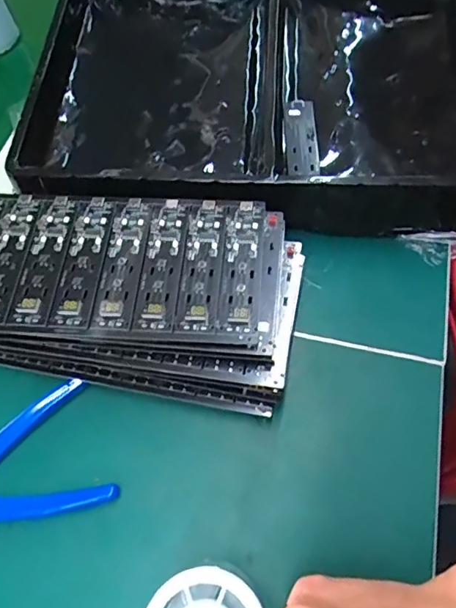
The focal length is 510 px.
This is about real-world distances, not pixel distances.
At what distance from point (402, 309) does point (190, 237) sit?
164mm

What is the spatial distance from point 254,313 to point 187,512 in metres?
0.122

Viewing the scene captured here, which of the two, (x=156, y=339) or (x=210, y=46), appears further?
(x=210, y=46)

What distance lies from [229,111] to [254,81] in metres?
0.039

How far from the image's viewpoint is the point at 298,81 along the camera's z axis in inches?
16.59

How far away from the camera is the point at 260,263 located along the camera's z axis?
1.042 feet

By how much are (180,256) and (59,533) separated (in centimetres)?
17.5

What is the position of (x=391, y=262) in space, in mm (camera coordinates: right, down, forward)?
(123, -31, 380)

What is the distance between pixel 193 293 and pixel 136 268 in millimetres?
42

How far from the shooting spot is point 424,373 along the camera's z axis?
34.3 centimetres

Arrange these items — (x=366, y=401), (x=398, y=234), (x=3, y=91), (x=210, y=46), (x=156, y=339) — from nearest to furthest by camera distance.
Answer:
(x=156, y=339) → (x=366, y=401) → (x=398, y=234) → (x=210, y=46) → (x=3, y=91)

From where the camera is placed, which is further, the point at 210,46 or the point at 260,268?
the point at 210,46

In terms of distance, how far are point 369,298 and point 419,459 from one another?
113 mm

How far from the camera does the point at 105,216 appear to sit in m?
0.341

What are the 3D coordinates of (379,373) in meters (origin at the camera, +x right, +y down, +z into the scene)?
(0.101, 0.046, 0.344)

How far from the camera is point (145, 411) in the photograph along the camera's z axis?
33.8 cm

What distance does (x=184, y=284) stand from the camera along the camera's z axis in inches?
12.36

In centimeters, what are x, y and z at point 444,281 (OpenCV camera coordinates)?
(16.1, -1.7, 37.6)

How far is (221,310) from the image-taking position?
0.991 ft

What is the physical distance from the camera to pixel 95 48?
0.442 metres

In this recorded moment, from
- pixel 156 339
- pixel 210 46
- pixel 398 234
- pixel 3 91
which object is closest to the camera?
pixel 156 339

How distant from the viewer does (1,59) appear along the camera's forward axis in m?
0.509
